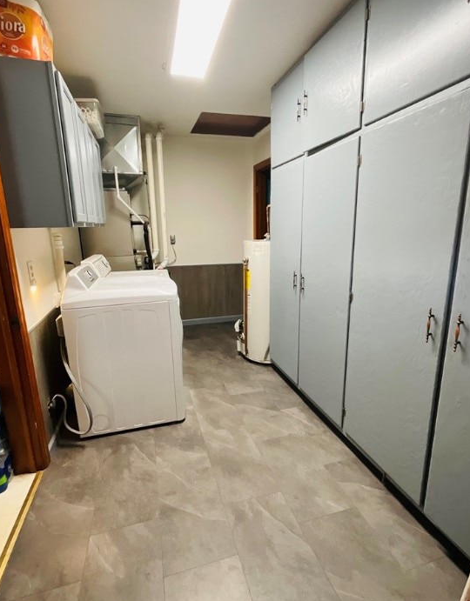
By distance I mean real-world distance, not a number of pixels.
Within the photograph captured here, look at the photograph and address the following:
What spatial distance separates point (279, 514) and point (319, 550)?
22cm

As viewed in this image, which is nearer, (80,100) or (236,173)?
(80,100)

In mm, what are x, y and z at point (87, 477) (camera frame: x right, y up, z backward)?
(-818, -980, -1703)

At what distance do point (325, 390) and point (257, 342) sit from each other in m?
1.04

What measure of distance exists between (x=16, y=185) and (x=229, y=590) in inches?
77.6

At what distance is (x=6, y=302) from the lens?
1486mm

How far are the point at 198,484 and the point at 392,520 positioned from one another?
95 centimetres

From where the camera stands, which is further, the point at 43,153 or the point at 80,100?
the point at 80,100

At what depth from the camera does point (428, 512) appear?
134cm

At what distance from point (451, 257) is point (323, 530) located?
1299 millimetres

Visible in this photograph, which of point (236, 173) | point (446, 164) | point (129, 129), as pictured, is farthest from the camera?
point (236, 173)

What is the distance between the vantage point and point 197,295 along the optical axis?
13.6ft

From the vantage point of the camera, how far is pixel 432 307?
1223 millimetres

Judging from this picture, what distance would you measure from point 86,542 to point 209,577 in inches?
22.2

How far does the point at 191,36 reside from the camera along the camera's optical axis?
1693mm

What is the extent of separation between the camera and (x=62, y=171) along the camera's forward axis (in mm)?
1473

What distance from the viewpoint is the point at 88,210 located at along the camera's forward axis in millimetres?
1997

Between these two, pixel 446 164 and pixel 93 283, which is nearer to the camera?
pixel 446 164

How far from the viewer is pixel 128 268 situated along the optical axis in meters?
3.26

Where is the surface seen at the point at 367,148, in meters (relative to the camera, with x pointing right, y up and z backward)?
(0.66, 0.76, -1.47)

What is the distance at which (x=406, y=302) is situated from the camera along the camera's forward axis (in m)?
1.34

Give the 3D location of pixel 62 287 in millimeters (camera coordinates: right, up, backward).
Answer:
(-1375, 109, -2392)

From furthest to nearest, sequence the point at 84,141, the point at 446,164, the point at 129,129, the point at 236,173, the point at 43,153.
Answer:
the point at 236,173 → the point at 129,129 → the point at 84,141 → the point at 43,153 → the point at 446,164
